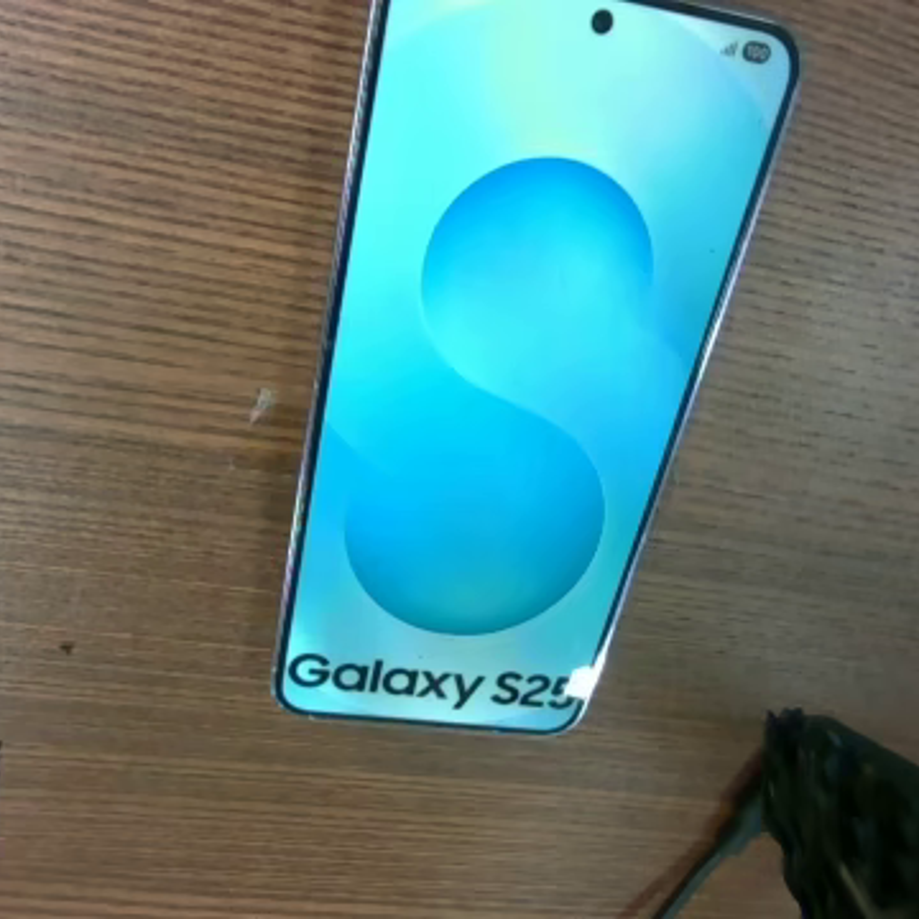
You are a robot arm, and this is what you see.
How far are you from the phone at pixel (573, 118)? Measure from the fingertips. (in m)
0.102 metres
